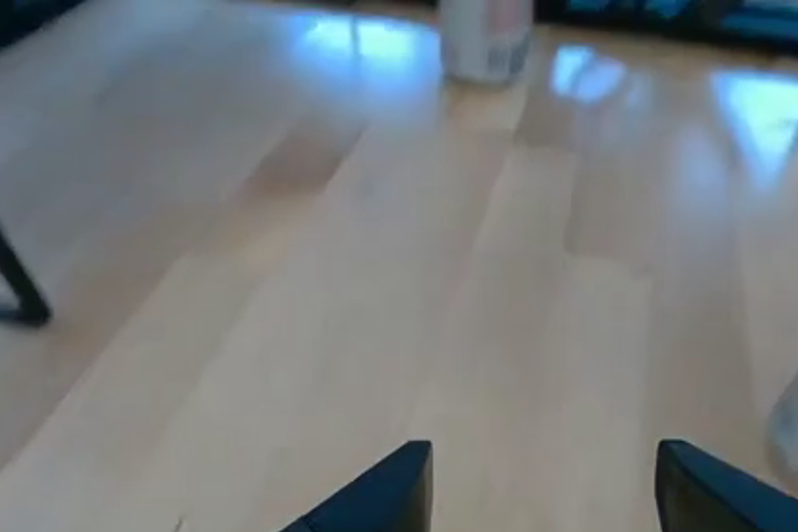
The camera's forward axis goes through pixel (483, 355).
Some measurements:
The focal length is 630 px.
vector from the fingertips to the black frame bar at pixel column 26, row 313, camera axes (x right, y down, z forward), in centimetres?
(-21.3, -3.8, 16.6)
